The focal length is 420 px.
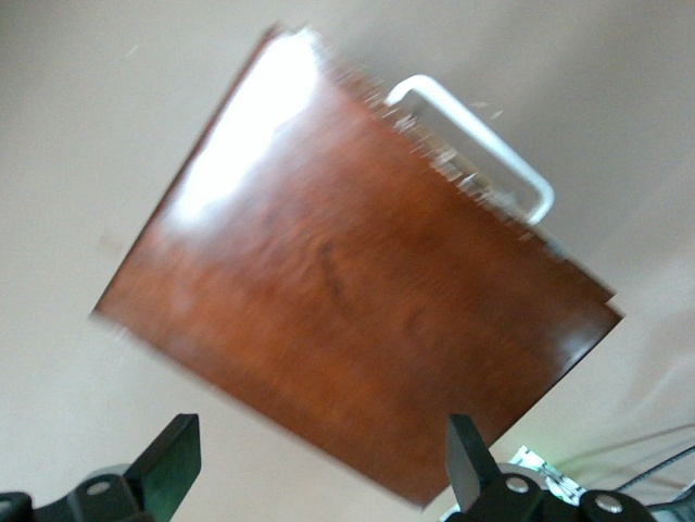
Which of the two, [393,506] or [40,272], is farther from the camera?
[393,506]

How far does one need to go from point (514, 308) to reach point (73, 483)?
2.311 feet

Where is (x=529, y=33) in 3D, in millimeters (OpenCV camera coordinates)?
(195, -254, 455)

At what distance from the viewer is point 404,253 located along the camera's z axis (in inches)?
12.45

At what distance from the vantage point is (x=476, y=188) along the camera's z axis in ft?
0.997

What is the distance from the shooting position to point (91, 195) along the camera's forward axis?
1.660 ft

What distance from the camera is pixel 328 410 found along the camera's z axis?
0.358 m

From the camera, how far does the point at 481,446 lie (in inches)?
4.90

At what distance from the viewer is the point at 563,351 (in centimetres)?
34.4

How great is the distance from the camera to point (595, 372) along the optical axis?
0.591 meters

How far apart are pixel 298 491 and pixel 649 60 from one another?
73.7 cm

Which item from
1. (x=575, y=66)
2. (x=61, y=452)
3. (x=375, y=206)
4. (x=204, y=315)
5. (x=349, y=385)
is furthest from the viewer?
(x=61, y=452)

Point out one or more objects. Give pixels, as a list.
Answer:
- handle [490,140]

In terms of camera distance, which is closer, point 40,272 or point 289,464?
point 40,272

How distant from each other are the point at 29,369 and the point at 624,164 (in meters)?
0.823

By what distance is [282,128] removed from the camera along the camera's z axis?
28.8 cm

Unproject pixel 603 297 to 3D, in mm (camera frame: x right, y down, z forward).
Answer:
(200, 25, 332)

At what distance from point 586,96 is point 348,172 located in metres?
0.349
